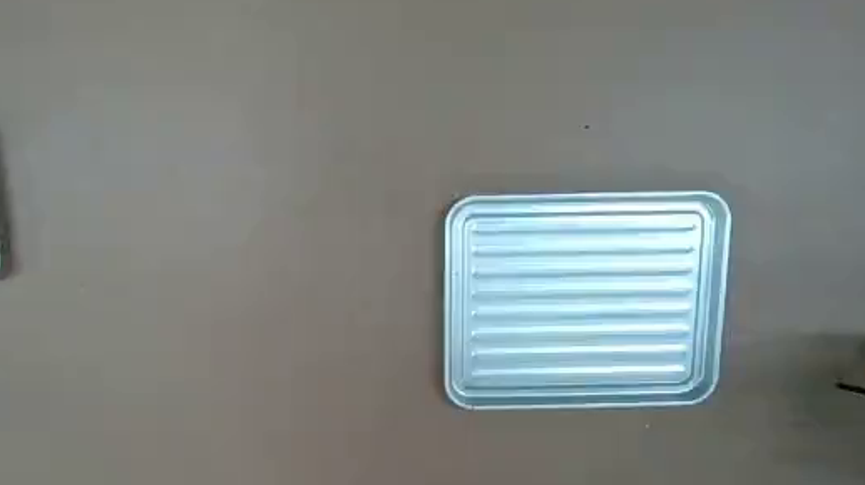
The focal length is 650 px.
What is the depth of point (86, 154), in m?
0.588
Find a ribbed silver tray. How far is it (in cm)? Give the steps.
Location: (584, 298)
Opposite edges: (445, 299), (723, 299)
Span in pixels = 723 − 445 = 278 px
True span ≈ 25.7 cm
Distance = focal length × true span ÷ span in pixels = 650 × 25.7 ÷ 278 = 60.1 cm
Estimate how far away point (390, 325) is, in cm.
61.3
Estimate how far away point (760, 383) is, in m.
0.619
